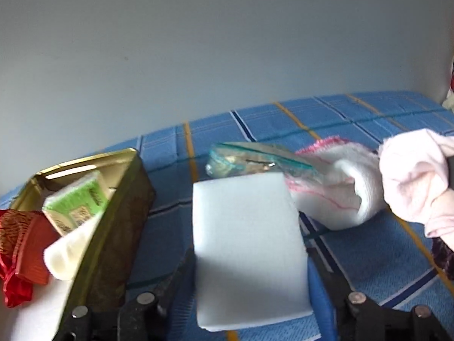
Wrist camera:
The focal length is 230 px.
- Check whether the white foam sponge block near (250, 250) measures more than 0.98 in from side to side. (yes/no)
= yes
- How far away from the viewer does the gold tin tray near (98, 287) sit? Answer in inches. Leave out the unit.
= 4.6
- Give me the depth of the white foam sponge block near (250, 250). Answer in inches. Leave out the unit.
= 4.3
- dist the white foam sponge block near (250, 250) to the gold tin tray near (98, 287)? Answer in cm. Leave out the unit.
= 10.4
